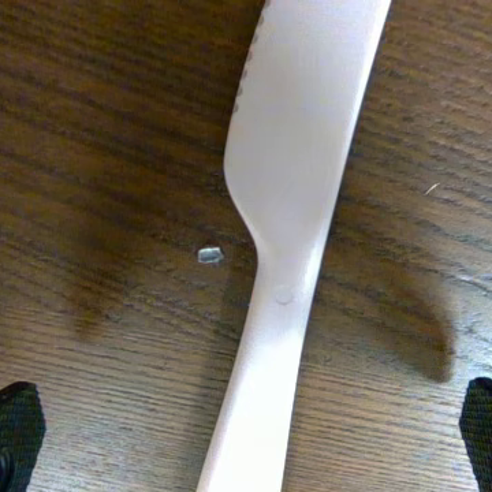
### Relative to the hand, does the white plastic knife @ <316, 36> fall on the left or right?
Right, judging by the image.

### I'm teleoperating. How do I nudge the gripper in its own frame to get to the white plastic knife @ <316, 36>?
It's 1.1cm to the right, 7.1cm up and 1.4cm forward in the gripper's frame.

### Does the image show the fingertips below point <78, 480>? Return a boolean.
False.

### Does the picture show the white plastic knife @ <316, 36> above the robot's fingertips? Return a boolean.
True.

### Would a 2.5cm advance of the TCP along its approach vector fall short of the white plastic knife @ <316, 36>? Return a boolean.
false

